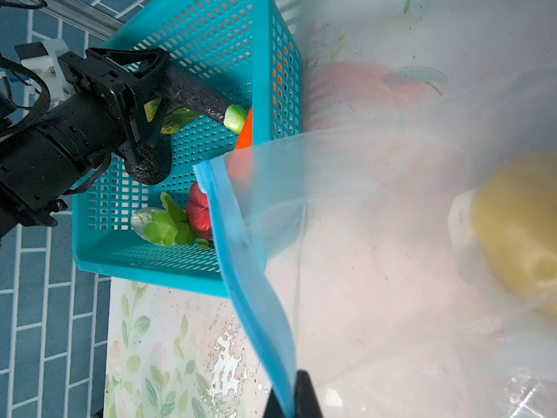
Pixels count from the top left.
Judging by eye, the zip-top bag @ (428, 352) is 228 mm from the camera.
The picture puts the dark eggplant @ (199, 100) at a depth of 316 mm.
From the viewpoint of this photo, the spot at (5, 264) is 501 mm away.
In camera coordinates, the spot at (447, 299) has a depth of 222 mm.
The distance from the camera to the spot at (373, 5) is 275 mm.
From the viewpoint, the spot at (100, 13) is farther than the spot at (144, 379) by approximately 82 mm.
